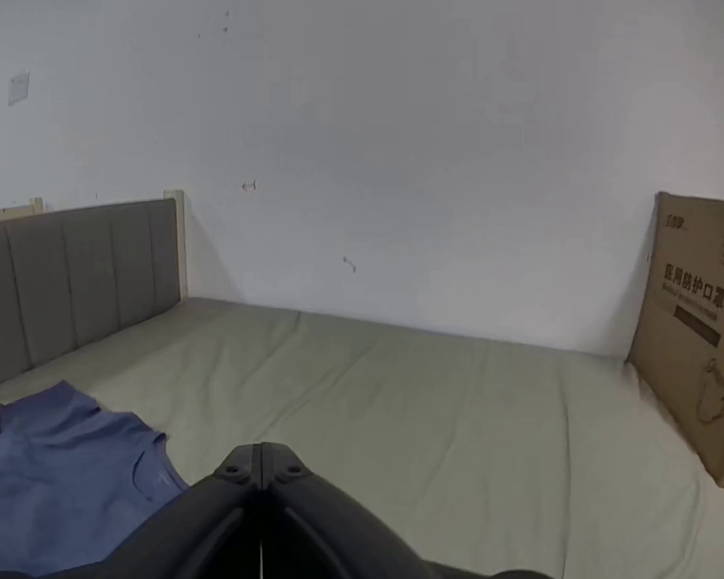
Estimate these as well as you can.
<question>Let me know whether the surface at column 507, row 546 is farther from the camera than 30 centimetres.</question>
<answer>yes</answer>
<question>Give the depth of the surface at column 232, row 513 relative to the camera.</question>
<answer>The surface at column 232, row 513 sits about 7.0 centimetres away.</answer>
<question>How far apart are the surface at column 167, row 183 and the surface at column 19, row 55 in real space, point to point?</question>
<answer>Around 131.6 centimetres.</answer>
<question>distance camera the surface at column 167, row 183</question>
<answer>I'd estimate 115.6 centimetres.</answer>
